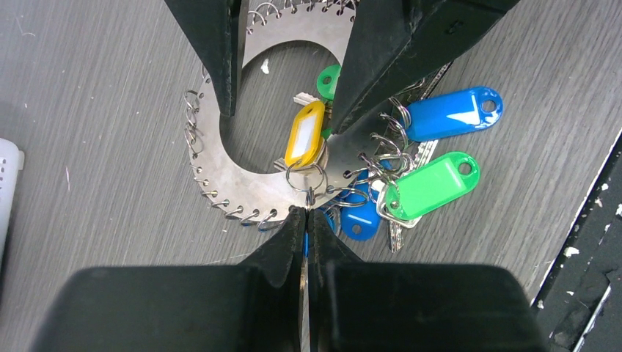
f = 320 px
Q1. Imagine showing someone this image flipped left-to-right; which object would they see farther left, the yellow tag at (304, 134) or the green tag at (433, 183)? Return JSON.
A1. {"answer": "the green tag"}

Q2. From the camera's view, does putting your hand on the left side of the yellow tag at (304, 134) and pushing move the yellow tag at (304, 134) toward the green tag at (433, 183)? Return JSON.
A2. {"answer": "yes"}

